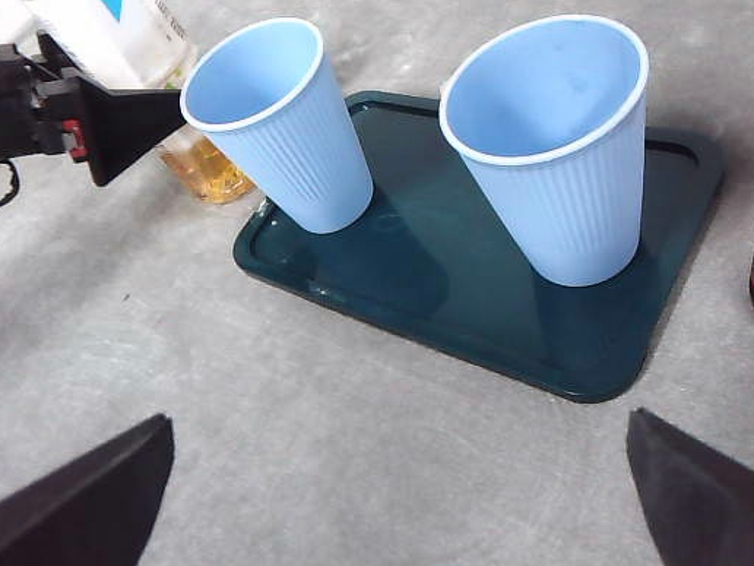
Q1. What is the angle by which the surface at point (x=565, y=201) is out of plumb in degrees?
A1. 6°

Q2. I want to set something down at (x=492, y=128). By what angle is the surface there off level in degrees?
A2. 80°

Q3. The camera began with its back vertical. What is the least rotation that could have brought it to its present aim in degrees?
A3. 49°

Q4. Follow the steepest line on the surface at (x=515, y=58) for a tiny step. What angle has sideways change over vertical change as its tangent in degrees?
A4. 11°

